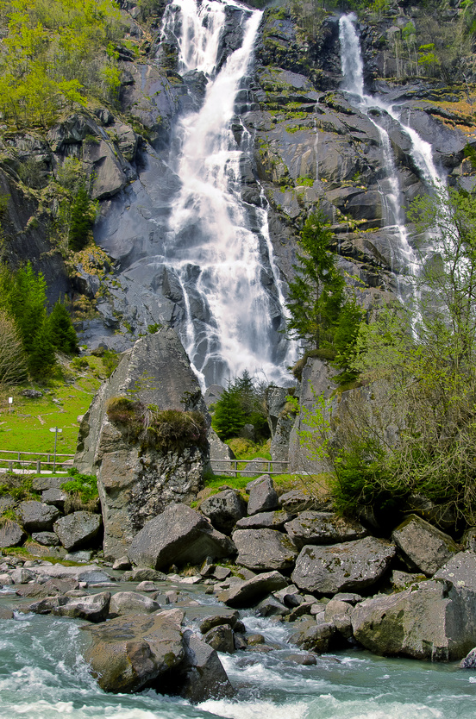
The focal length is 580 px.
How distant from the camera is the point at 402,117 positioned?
74.4 meters

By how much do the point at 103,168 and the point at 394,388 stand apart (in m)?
56.7

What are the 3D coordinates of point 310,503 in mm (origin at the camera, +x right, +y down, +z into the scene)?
(2067, 4122, 16494)

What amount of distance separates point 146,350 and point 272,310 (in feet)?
110

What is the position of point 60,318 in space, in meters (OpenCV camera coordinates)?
(-14.51, -3.34, 47.60)

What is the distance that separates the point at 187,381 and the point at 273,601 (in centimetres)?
1030

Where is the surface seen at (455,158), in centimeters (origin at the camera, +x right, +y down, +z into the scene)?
(2492, -2300, 6716)

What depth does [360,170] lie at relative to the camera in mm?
66287

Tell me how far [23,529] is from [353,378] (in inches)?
538

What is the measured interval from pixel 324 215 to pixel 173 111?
95.6 ft

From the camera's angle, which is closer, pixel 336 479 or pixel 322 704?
pixel 322 704

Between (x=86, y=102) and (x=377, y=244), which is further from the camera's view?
(x=86, y=102)

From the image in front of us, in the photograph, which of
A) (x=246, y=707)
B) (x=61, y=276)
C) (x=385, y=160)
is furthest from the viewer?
(x=385, y=160)

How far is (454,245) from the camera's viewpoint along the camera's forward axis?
16.3 meters

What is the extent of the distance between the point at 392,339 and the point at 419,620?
25.0 ft

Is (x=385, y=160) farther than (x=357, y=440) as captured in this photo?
Yes

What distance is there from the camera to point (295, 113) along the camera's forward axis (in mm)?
74627

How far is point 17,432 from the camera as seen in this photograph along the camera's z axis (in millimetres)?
31000

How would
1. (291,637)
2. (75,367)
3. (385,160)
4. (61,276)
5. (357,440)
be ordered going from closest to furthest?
(291,637)
(357,440)
(75,367)
(61,276)
(385,160)

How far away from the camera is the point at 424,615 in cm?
989

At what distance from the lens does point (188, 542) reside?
15416 millimetres

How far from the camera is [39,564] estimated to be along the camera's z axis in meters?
15.9

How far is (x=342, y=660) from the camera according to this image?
9.52m
